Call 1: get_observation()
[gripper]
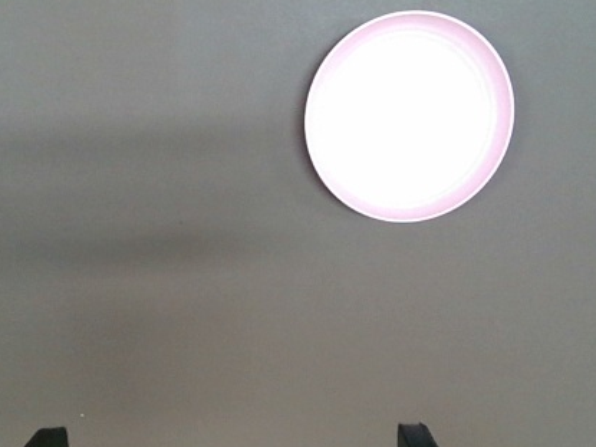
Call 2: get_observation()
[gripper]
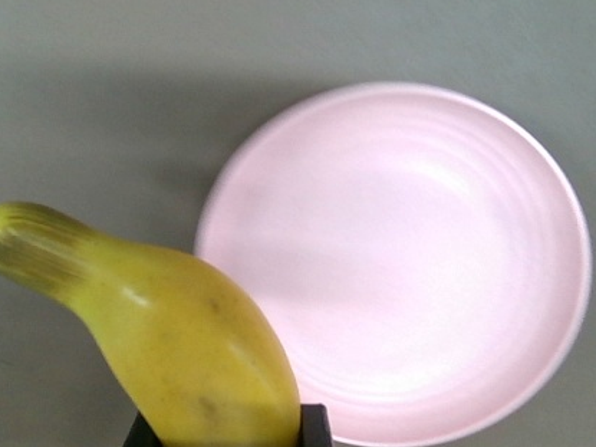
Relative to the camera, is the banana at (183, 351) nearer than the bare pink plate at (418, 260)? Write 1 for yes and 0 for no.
1

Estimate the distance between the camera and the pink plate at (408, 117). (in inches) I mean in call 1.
Around 21.2 inches.

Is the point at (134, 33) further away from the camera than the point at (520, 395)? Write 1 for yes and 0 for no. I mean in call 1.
0

